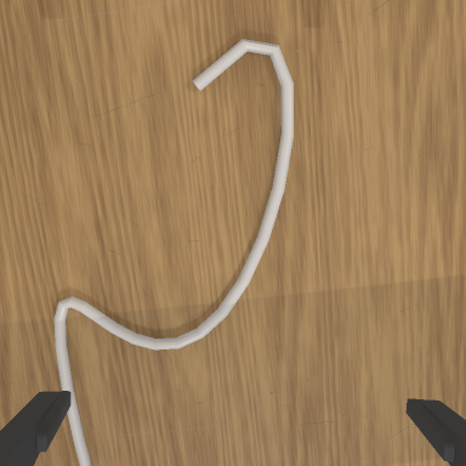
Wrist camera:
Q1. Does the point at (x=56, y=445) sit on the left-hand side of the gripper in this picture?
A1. Yes

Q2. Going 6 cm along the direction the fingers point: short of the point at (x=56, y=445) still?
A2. Yes

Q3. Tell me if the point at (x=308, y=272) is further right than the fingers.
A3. Yes

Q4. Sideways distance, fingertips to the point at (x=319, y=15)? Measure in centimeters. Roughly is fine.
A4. 4 to the right

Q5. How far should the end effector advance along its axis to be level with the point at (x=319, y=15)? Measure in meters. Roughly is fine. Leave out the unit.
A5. 0.09

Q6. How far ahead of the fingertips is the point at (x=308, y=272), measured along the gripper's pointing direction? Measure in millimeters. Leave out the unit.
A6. 98

